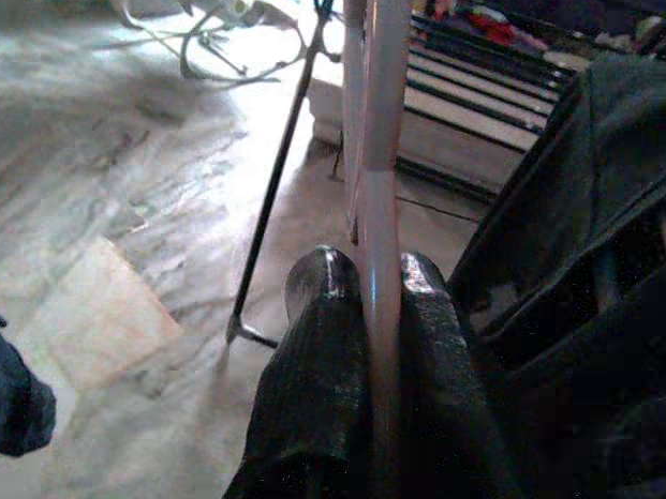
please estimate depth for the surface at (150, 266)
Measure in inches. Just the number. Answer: 34.9
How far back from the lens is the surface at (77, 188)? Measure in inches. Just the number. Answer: 38.5
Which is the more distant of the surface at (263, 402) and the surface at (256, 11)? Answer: surface at (256, 11)
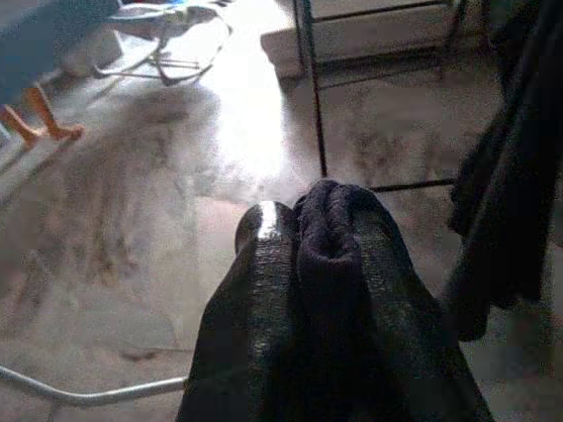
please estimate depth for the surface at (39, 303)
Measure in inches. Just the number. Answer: 37.8
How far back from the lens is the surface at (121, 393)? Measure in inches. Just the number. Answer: 27.3
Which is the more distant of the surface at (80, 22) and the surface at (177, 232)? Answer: surface at (177, 232)
